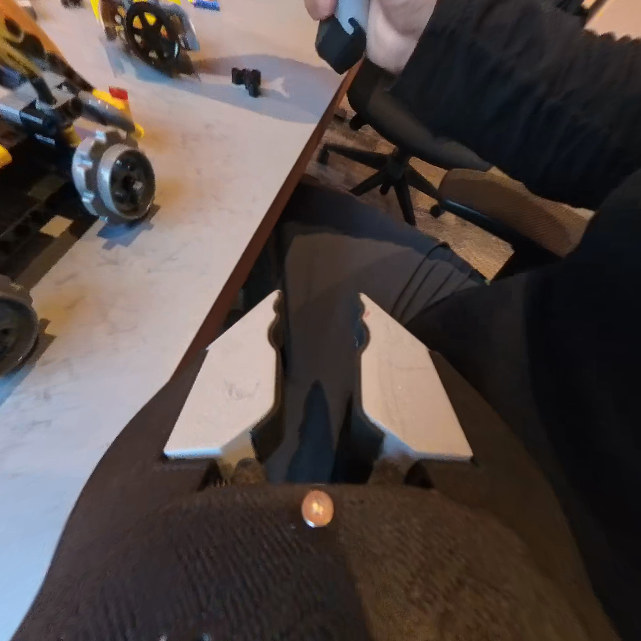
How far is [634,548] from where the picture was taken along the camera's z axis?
10.1cm

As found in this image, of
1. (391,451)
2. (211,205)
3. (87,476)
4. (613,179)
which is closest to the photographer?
(391,451)

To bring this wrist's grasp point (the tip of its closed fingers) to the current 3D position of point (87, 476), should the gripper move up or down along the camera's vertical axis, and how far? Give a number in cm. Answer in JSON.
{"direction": "down", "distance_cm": 6.8}

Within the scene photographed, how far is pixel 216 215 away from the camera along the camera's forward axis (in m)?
0.154

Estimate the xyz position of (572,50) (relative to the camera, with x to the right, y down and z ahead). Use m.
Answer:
(0.167, -0.179, 0.178)

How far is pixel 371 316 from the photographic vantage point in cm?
11.1

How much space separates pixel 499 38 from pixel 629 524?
0.271 meters

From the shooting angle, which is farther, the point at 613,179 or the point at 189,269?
the point at 613,179

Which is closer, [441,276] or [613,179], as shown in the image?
[613,179]

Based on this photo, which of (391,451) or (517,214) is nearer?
(391,451)

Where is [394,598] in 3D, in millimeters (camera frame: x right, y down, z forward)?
(11, 41, 40)

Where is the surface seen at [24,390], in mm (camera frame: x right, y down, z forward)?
(-107, 25, 97)

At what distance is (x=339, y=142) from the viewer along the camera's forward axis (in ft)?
4.475

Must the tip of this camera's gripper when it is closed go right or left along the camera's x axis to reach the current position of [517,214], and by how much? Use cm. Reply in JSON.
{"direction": "right", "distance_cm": 22.2}

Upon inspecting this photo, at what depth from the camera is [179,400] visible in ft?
0.246

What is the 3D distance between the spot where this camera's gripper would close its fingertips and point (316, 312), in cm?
10.6

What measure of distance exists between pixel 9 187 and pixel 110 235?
0.034 m

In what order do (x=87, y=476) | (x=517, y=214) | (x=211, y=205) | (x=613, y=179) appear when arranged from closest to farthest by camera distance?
1. (x=87, y=476)
2. (x=211, y=205)
3. (x=613, y=179)
4. (x=517, y=214)

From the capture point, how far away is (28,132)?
0.108 metres

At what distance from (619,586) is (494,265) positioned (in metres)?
1.453

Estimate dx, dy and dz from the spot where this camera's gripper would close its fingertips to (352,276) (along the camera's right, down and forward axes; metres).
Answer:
(0.034, -0.030, 0.128)

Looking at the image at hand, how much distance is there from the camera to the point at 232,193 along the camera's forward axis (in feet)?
0.538

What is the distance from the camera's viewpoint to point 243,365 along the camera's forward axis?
0.086 meters

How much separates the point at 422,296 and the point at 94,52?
0.325 m

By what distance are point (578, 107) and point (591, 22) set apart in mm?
5935

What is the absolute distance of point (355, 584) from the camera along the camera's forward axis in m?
0.041
